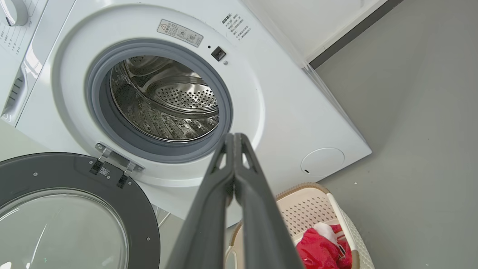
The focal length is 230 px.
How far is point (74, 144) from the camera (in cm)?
58.4
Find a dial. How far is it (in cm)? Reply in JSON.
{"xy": [14, 9], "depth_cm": 38.7}
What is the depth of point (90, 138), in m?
0.59
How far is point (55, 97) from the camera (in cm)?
50.7
